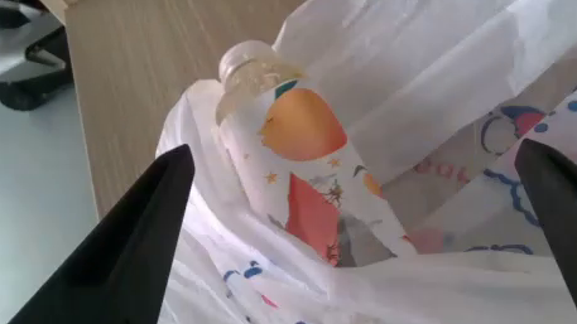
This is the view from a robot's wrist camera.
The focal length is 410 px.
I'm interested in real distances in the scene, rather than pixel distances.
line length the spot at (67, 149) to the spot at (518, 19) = 152 cm.
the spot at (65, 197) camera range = 135 cm.
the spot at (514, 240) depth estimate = 20 cm.
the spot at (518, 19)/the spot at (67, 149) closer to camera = The spot at (518, 19).
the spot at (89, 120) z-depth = 34 cm.
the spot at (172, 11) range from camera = 39 cm.
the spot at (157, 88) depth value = 34 cm.
